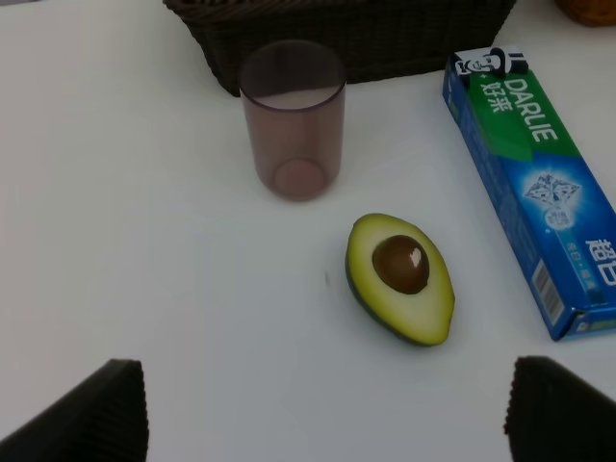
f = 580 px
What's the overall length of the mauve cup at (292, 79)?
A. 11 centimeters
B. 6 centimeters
A.
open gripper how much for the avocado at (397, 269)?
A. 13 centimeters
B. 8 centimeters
B.
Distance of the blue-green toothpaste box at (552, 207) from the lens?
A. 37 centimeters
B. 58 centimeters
A.
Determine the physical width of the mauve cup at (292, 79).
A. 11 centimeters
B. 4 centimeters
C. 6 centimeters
C.
